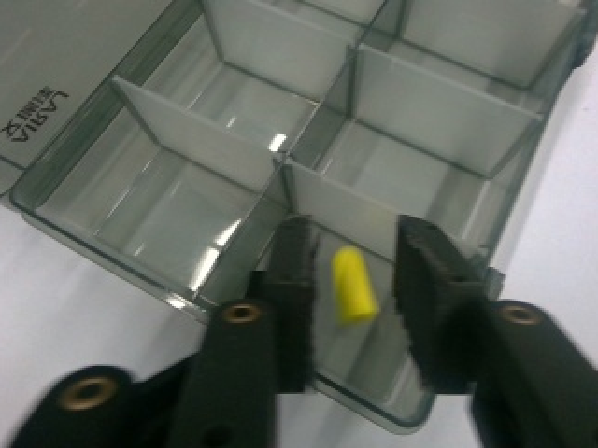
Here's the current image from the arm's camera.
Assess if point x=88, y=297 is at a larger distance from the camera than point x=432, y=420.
Yes
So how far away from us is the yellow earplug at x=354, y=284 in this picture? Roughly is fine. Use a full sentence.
Measured from the camera, the yellow earplug at x=354, y=284 is 13 cm away.
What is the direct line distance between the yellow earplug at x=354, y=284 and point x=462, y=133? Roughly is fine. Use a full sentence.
A straight line from the yellow earplug at x=354, y=284 to point x=462, y=133 would be 7 cm long.
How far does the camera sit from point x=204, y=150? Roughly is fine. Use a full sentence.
From where the picture was taken, point x=204, y=150 is about 15 cm away.
